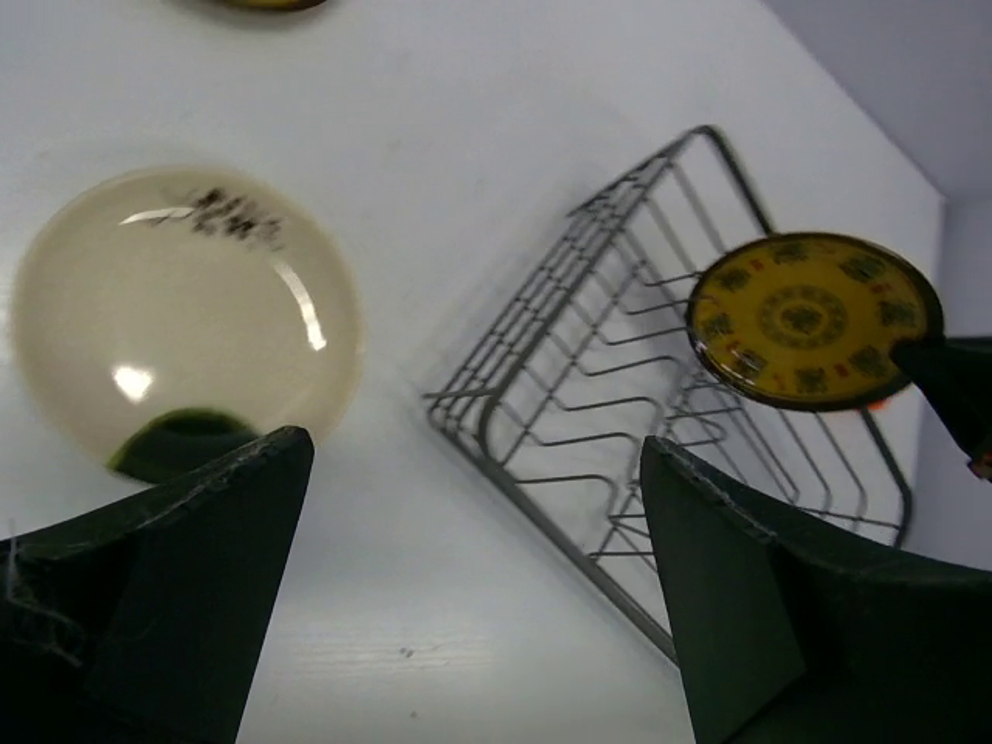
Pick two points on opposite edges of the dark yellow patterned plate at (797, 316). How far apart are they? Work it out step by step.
Real size ≈ 11.5 cm
Opposite edges: (815, 233), (815, 409)
Apparent size = 409 − 233 = 176 px
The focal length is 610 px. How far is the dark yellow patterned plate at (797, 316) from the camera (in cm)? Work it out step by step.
Depth = focal length × real size / apparent size = 610 × 11.5 / 176 = 39.9 cm
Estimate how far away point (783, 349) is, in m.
0.41
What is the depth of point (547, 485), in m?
0.43
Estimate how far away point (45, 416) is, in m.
0.26
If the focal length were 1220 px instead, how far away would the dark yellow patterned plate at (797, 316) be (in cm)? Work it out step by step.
Depth = focal length × real size / apparent size = 1220 × 11.5 / 176 = 79.7 cm
